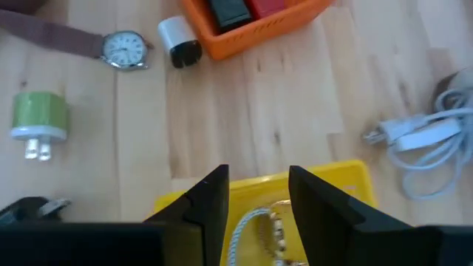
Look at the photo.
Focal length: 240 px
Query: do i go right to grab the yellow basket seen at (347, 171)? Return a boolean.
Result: True
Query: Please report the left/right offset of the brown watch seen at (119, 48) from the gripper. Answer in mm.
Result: About 121 millimetres left.
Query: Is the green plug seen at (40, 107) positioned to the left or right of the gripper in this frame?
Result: The answer is left.
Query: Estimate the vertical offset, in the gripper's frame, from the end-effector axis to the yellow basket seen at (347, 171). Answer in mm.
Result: It's 34 millimetres down.
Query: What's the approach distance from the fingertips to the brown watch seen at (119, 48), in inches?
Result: About 5.6 inches.
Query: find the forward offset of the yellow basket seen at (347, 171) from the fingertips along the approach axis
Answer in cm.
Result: Still 6.4 centimetres.
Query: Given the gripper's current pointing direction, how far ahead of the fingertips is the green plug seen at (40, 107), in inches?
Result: 3.2 inches ahead.
